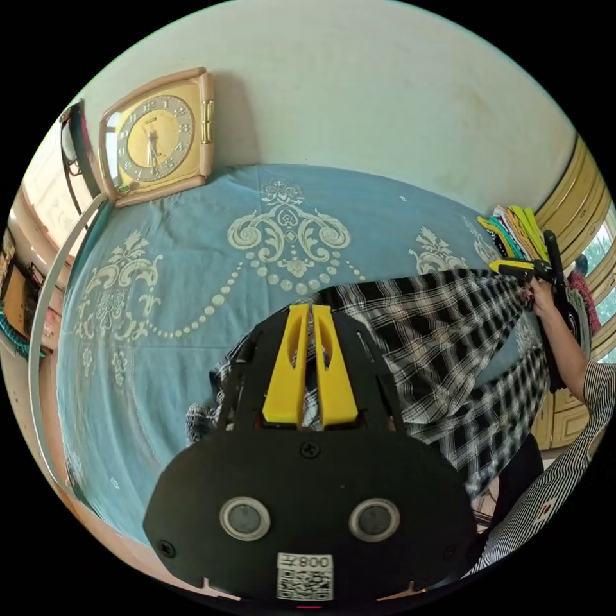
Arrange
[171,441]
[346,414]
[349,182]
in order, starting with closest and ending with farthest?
[346,414] < [171,441] < [349,182]

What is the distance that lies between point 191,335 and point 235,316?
75 mm

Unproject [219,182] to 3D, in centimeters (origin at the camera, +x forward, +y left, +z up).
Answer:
(38.5, 25.1, 35.8)

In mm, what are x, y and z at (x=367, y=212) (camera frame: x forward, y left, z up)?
(402, -147, 253)

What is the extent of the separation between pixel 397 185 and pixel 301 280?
559mm

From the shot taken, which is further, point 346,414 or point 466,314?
point 466,314

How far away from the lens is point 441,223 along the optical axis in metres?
0.465

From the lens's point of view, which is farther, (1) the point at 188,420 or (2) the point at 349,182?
(2) the point at 349,182

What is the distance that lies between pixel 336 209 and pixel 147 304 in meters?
0.443

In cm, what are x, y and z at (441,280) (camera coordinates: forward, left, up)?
(34.7, -30.4, 7.2)

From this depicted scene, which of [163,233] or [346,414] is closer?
[346,414]

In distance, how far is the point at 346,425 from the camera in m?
0.061

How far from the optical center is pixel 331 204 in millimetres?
392

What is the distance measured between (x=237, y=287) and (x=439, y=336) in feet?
1.244

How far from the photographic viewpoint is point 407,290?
1.027 ft

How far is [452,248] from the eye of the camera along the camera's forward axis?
1.382 ft

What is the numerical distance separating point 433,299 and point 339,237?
23.7cm

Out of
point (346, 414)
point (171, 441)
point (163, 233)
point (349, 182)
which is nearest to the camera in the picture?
point (346, 414)

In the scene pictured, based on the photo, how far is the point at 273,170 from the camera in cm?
43.3

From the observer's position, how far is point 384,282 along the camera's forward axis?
0.316 m

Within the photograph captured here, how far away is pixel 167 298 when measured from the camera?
250mm

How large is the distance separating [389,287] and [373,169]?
51.1cm

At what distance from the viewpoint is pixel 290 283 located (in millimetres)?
294
